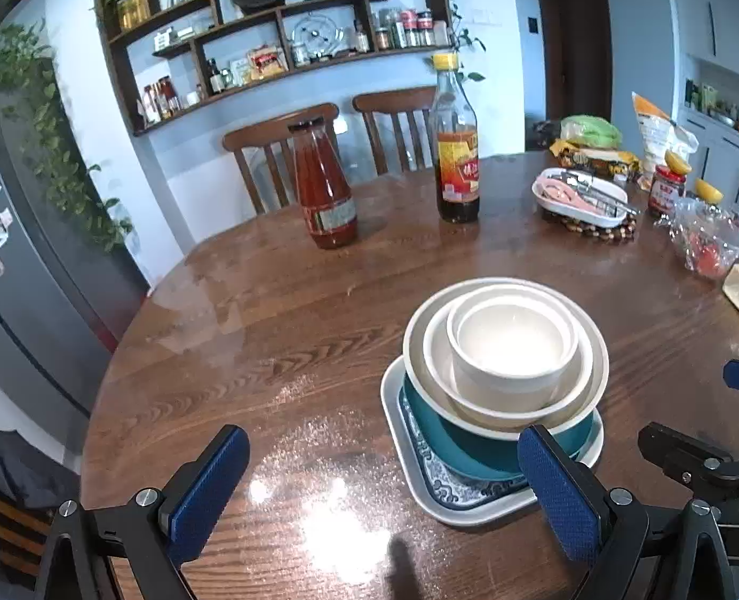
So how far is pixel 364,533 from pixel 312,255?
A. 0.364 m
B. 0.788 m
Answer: A.
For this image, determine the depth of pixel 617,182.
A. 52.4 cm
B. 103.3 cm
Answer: A.
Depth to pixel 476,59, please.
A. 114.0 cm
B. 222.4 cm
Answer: A.
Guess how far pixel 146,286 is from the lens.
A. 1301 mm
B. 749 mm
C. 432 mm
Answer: A.
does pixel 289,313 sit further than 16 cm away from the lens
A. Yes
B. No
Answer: A.
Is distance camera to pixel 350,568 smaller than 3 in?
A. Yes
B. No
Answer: B.
